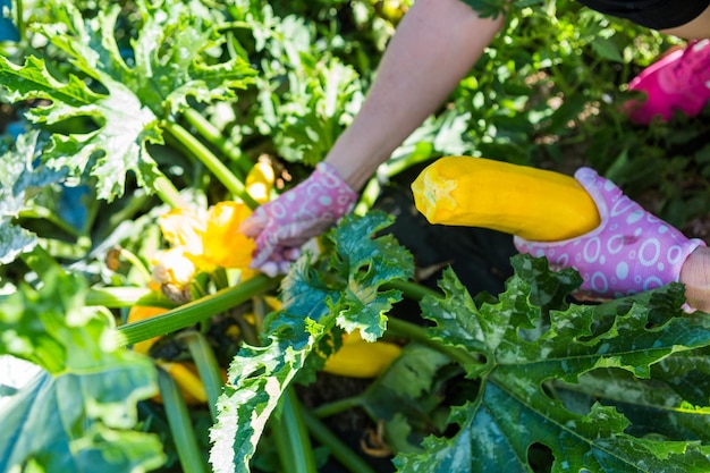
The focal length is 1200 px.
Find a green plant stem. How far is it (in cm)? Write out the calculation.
Pixel: (194, 311)
Edges: (117, 340), (278, 279)
Size in the image = sqrt((278 - 117)**2 + (340 - 279)**2) = 172 px
Actual size ~ 16.2 cm
Distance = focal length * actual size / size in the image = 1200 * 16.2 / 172 = 113.0 cm
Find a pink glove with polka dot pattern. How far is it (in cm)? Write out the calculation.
Pixel: (617, 245)
Edges: (515, 238), (703, 245)
Size in the image = sqrt((703 - 515)**2 + (245 - 238)**2) = 188 px
Actual size ~ 16.9 cm
Distance = focal length * actual size / size in the image = 1200 * 16.9 / 188 = 107.9 cm
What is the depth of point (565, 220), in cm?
108.8
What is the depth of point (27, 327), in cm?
80.6
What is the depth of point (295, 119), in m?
1.312
